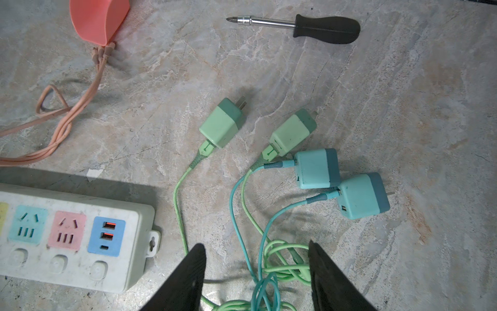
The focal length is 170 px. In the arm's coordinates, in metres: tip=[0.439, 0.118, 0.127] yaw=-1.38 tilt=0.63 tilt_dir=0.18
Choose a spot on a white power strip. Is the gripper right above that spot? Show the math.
White power strip: pixel (80, 269)
Where the gripper would land: (253, 217)
Offset right in the image ≈ -0.175 m
Offset up in the image ≈ -0.043 m
Image right, in the arm's axes = (cos(yaw), sin(yaw)) = (cos(-1.38), sin(-1.38)) = (0.190, -0.982)
Image up, in the arm's axes = (-sin(yaw), cos(yaw)) = (0.982, 0.190)
Move = offset right × image right + offset up × image up = -0.175 × (0.190, -0.982) + (-0.043) × (0.982, 0.190) = (-0.075, 0.164) m
Goal = tip + move = (0.439, 0.118) + (-0.075, 0.164) = (0.364, 0.282) m
Distance to move = √((-0.075)² + 0.164²) = 0.180 m
Lined up (within 0.02 m)? 0.180 ≥ 0.02, so no
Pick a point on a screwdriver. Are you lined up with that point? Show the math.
Screwdriver: pixel (309, 25)
Where the gripper would land: (253, 217)
Offset right in the image ≈ 0.075 m
Offset up in the image ≈ 0.227 m
Image right, in the arm's axes = (cos(yaw), sin(yaw)) = (cos(-1.38), sin(-1.38)) = (0.190, -0.982)
Image up, in the arm's axes = (-sin(yaw), cos(yaw)) = (0.982, 0.190)
Move = offset right × image right + offset up × image up = 0.075 × (0.190, -0.982) + 0.227 × (0.982, 0.190) = (0.237, -0.031) m
Goal = tip + move = (0.439, 0.118) + (0.237, -0.031) = (0.676, 0.087) m
Distance to move = √(0.237² + (-0.031)²) = 0.239 m
Lined up (within 0.02 m)? 0.239 ≥ 0.02, so no
